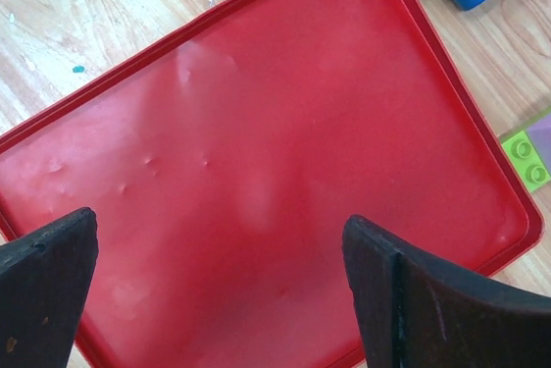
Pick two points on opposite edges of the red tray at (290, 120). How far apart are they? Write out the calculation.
True span ≈ 20.3 cm
Edge pixels: (162, 39), (357, 363)
Apparent span = √((357 - 162)² + (363 - 39)²) = 378 px
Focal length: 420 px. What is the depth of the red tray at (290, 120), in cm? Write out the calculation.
Depth = focal length · true span / apparent span = 420 · 20.3 / 378 = 22.6 cm
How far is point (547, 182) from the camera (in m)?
0.24
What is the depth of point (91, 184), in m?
0.22
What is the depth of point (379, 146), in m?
0.23
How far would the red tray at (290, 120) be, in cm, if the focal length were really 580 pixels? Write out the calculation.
Depth = focal length · true span / apparent span = 580 · 20.3 / 378 = 31.1 cm
